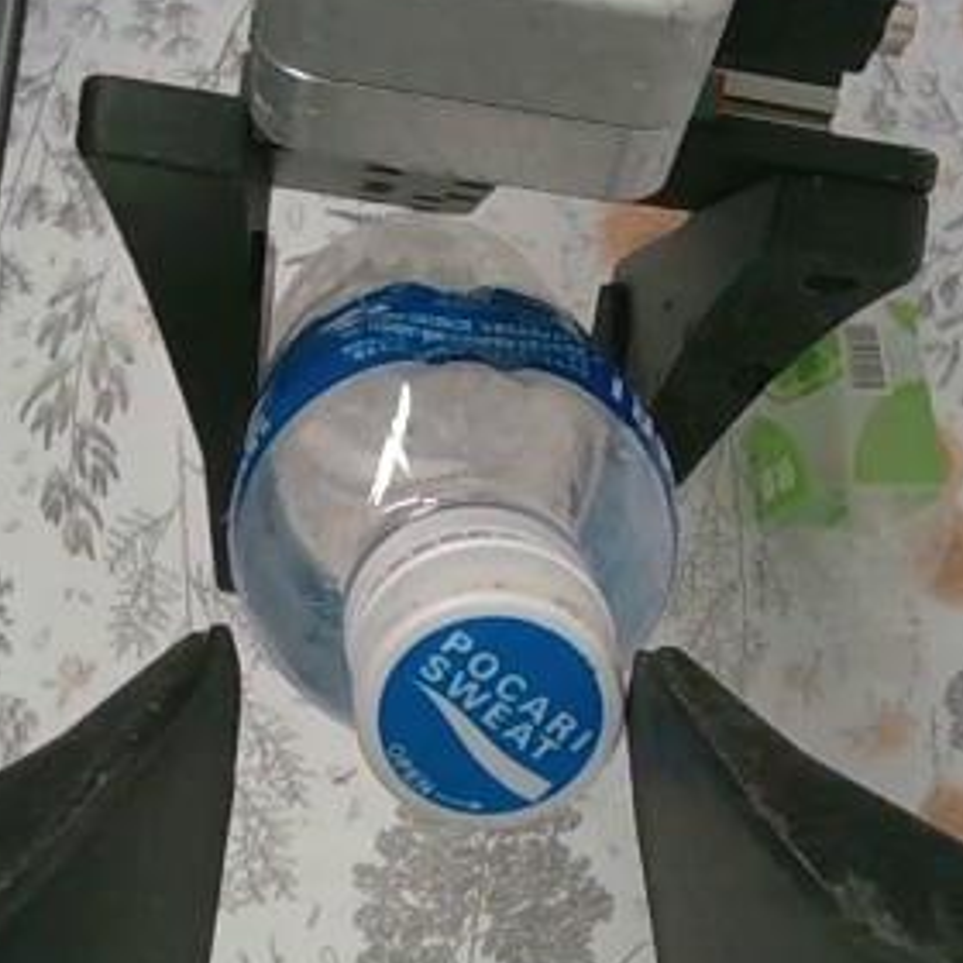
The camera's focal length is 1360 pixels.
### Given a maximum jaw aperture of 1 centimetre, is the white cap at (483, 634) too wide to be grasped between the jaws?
yes

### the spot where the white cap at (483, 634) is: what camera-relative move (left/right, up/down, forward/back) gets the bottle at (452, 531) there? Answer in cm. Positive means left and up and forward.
-0.3, -1.0, -1.1

